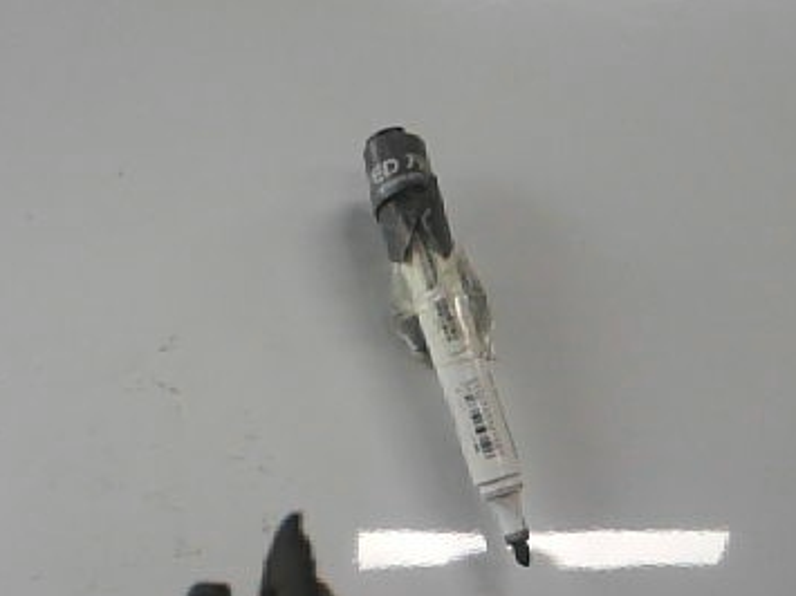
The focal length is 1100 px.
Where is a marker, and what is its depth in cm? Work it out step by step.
Pixel: (438, 296)
Edge pixels: (371, 139), (519, 500)
Apparent span = √((519 − 371)² + (500 − 139)²) = 390 px
Real span ≈ 11.7 cm
Depth = focal length × real span ÷ apparent span = 1100 × 11.7 ÷ 390 = 33.0 cm
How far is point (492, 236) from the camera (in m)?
0.354
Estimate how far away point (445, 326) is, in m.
0.324
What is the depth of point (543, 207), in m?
0.355
